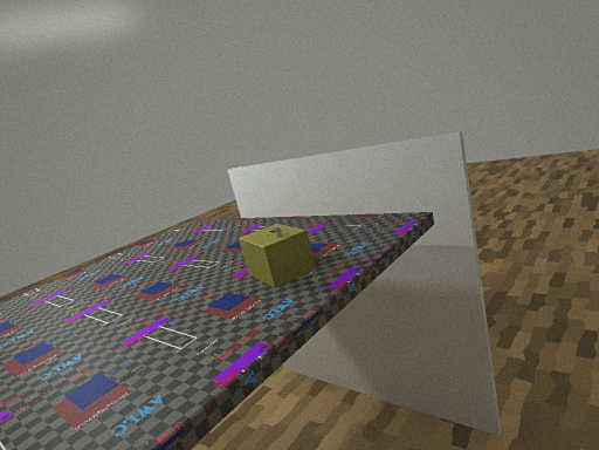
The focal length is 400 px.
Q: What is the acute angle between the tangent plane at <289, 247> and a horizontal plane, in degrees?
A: 90
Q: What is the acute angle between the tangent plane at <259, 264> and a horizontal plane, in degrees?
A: 90
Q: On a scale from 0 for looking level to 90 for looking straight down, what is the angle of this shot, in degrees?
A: 15
